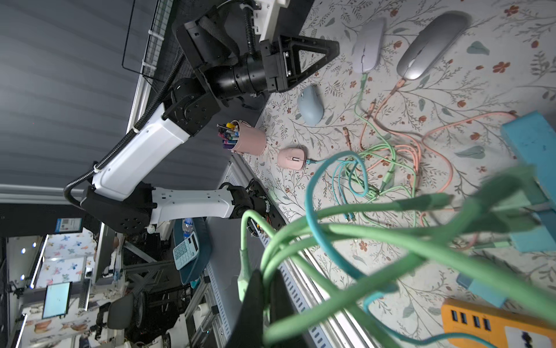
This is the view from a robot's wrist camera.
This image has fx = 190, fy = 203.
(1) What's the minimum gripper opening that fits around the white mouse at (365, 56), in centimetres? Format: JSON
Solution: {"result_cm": 6.1}
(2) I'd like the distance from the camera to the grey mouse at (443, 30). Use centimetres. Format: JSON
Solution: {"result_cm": 34.1}
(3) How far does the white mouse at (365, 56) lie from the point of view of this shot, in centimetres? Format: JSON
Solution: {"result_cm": 43.9}
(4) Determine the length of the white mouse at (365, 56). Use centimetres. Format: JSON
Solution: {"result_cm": 11.6}
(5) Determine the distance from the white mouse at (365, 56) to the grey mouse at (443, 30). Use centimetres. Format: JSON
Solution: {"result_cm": 13.2}
